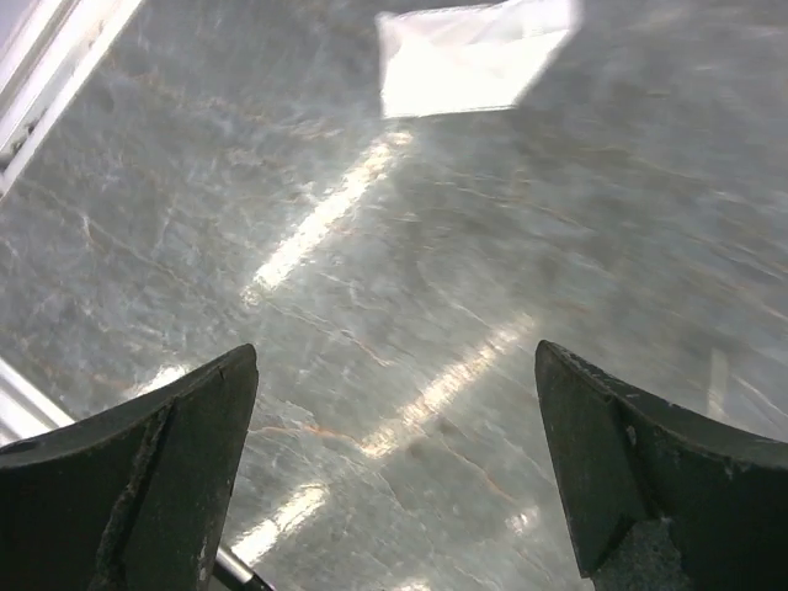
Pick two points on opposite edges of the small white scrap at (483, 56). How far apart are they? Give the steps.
Actual size ≈ 8.6 cm
Edges: (380, 65), (558, 50)
Size in the image = √((558 − 380)² + (65 − 50)²) = 179 px
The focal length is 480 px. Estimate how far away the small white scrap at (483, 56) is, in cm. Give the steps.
Depth = focal length × actual size / size in the image = 480 × 8.6 / 179 = 23.1 cm
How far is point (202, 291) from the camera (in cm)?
28.6
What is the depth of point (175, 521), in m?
0.096
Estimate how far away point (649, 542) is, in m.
0.082
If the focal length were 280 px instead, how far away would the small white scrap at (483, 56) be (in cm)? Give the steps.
Depth = focal length × actual size / size in the image = 280 × 8.6 / 179 = 13.5 cm
